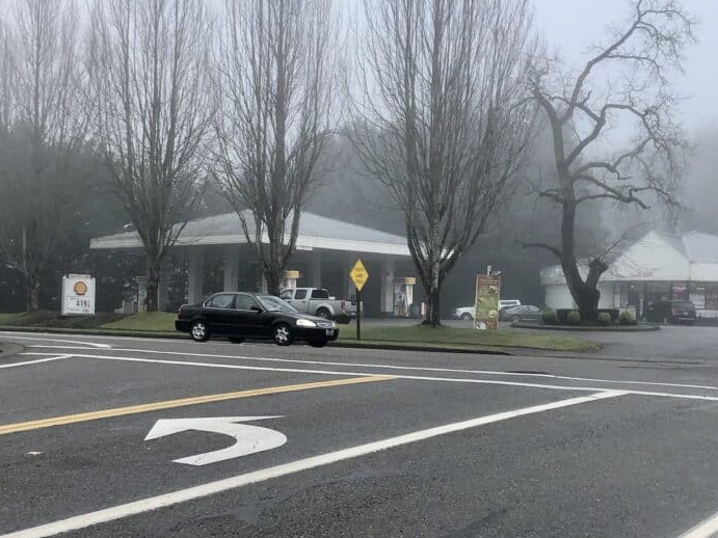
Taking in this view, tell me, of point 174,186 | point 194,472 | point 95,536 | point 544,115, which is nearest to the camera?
point 95,536

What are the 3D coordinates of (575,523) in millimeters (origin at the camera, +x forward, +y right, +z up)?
(5954, 1441, -1703)

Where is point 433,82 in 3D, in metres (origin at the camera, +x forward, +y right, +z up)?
(28.98, 2.38, 5.91)

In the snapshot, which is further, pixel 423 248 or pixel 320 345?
pixel 423 248

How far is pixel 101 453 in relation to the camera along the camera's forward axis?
26.4 feet

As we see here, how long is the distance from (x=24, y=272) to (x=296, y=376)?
36.7 meters

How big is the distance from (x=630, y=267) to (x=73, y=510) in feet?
184

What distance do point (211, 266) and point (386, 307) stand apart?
1074cm

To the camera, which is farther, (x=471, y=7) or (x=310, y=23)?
(x=310, y=23)

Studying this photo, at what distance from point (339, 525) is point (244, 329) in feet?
65.9

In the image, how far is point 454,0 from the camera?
29209mm

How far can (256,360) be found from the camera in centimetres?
1727

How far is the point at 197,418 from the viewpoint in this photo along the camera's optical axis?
9.83m

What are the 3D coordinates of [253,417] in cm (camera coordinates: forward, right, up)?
(991, -114, -160)

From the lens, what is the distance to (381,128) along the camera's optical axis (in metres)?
30.4

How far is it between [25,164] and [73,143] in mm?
2873

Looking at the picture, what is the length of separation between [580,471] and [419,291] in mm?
57180

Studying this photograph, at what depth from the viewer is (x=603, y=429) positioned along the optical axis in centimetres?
956

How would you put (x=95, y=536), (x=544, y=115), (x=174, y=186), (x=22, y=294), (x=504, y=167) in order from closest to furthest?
(x=95, y=536) < (x=504, y=167) < (x=174, y=186) < (x=544, y=115) < (x=22, y=294)

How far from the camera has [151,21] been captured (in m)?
37.7

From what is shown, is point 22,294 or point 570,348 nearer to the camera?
point 570,348

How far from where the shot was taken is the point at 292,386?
496 inches

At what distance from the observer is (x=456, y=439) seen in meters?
8.79
